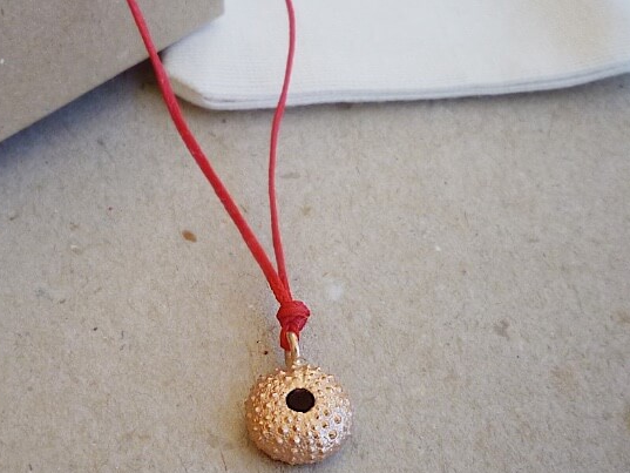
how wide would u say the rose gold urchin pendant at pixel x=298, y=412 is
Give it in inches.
I'd say 0.5 in.
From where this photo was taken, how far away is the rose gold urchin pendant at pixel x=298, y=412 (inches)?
Looks like 6.6 in.
